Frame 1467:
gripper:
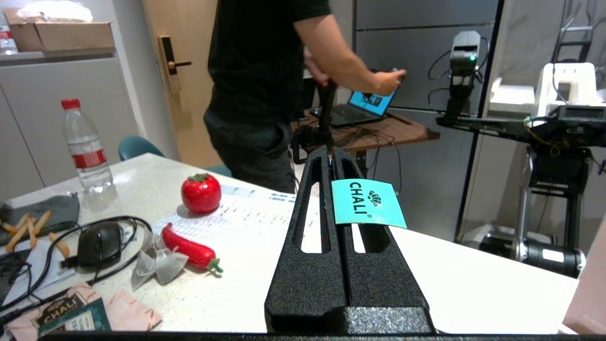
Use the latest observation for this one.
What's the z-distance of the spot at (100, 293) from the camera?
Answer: 0.427 meters
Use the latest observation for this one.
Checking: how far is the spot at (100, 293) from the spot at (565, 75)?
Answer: 1.453 meters
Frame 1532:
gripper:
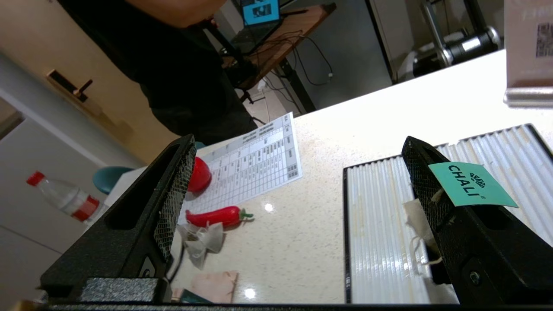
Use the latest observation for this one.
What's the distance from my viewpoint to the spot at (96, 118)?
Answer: 2.064 meters
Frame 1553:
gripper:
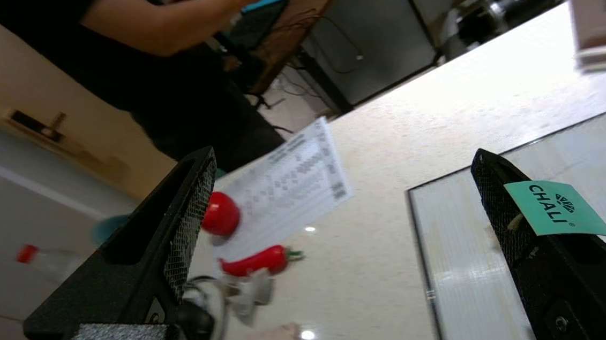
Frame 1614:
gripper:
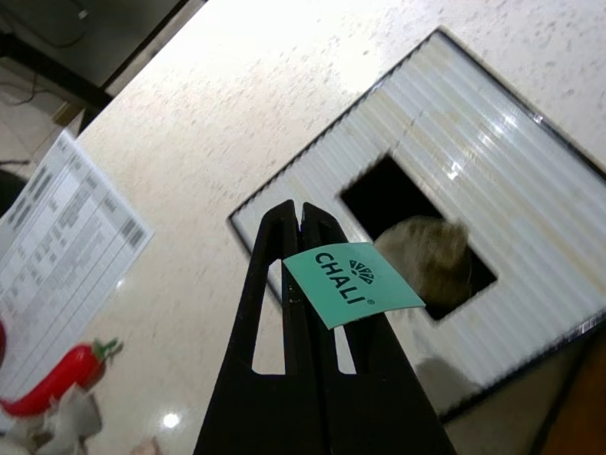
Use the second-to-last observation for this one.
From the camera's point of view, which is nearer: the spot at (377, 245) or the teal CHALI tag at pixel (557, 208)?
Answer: The teal CHALI tag at pixel (557, 208)
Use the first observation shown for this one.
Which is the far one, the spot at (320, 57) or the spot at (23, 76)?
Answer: The spot at (23, 76)
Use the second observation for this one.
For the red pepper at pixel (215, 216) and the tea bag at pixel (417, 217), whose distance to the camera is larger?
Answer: The red pepper
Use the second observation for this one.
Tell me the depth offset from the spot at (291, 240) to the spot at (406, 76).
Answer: 1.060 meters
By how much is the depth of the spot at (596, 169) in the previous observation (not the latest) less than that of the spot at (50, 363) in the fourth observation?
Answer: 0.311 meters
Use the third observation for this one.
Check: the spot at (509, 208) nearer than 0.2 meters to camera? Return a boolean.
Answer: True
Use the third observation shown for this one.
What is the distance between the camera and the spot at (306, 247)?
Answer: 0.497 meters
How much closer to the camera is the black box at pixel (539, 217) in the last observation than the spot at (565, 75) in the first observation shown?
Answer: 0.876 meters
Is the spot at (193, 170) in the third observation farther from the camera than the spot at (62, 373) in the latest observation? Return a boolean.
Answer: False
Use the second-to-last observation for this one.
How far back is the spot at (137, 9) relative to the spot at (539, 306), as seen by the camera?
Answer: 0.544 meters
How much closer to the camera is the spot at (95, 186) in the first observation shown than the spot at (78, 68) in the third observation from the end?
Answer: 1.331 meters
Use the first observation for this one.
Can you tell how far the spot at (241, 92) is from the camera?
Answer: 0.895 meters
